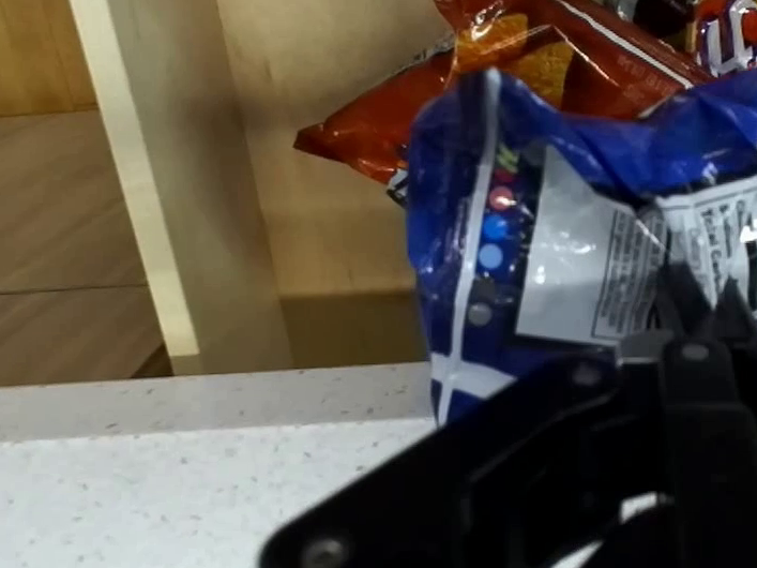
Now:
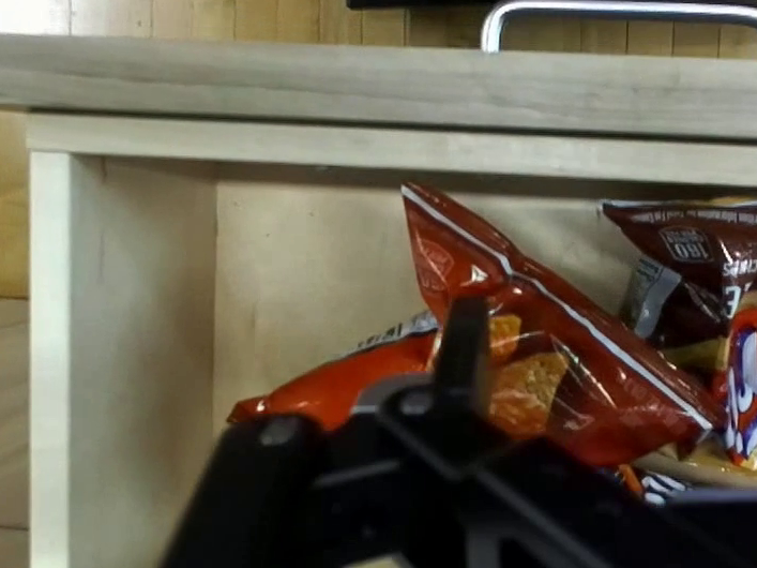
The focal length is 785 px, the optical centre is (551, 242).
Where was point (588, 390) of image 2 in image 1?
[592, 73]
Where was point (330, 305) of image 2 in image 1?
[336, 48]
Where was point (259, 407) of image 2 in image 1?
[304, 135]
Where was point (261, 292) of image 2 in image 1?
[270, 43]
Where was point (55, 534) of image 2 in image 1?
[161, 255]
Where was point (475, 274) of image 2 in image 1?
out of view
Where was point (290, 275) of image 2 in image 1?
[294, 24]
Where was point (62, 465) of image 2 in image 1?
[149, 203]
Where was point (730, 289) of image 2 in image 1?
out of view
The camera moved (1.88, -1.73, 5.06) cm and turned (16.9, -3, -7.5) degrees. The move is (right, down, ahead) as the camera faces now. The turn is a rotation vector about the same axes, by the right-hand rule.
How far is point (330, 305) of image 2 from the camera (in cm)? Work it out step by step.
Same point in image 1: (336, 48)
Lens distortion: small
Corrected for the turn = (336, 48) rotated by (-16.9, 3, 7.5) degrees = (397, 261)
Shift in x = 397 - 330 = 67 px
Pixels from centre = 397 - 551 = -154 px
Depth = (focal length * move right - pixels from centre * move ahead) / shift = (785 * 1.88 - (-154) * 5.06) / 67 = (1475.8 - (-779.24)) / 67 = 2255.04 / 67 = 33.7 cm
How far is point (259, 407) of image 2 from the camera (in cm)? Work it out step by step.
Same point in image 1: (304, 135)
Lens distortion: small
Corrected for the turn = (304, 135) rotated by (-16.9, 3, 7.5) degrees = (350, 339)
Shift in x = 350 - 259 = 91 px
Pixels from centre = 350 - 551 = -201 px
Depth = (focal length * move right - pixels from centre * move ahead) / shift = (785 * 1.88 - (-201) * 5.06) / 91 = (1475.8 - (-1017.06)) / 91 = 2492.86 / 91 = 27.4 cm
